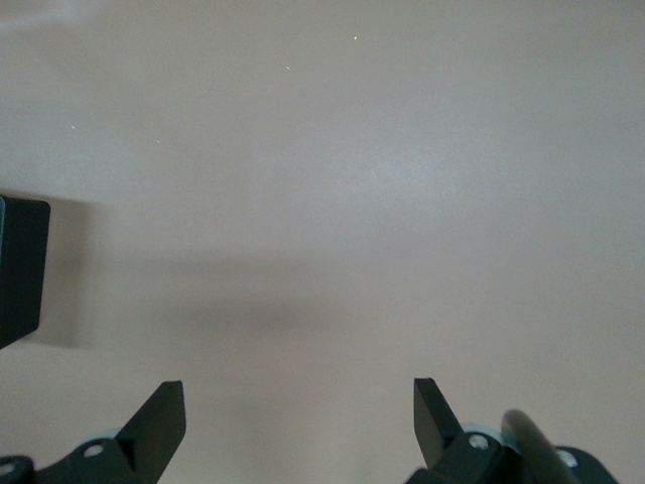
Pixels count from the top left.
> In this picture, how far from the camera is point (623, 151)? I need it in millimetres.
607
> How far into the scene is point (0, 182), counting from the camera? I need it in millimetres.
641
> Next, the distance between point (0, 182) and point (272, 427). I need it in millimetres.
614
> Could you tell me how far apart point (623, 151) and point (561, 172) really are? I need it in millimetres.
99
